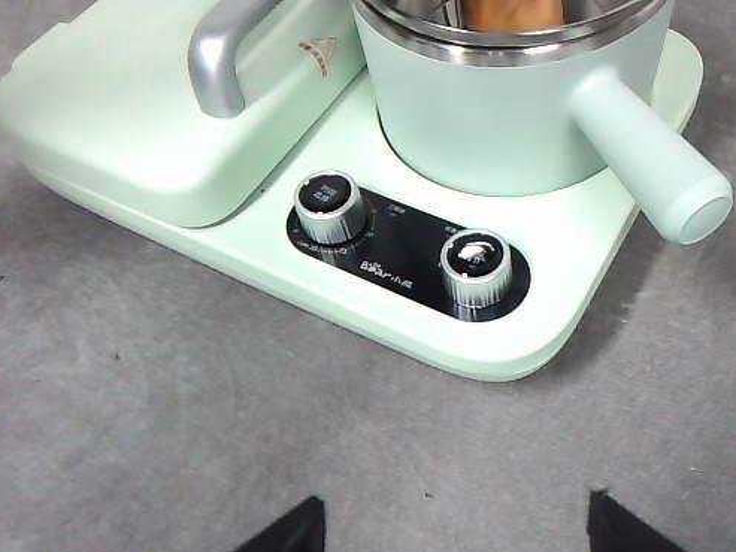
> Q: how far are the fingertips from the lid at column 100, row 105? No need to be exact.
about 14 inches
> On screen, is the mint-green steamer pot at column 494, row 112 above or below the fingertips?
above
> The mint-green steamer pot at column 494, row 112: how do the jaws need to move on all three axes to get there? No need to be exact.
right 1 inch / up 3 inches / forward 9 inches
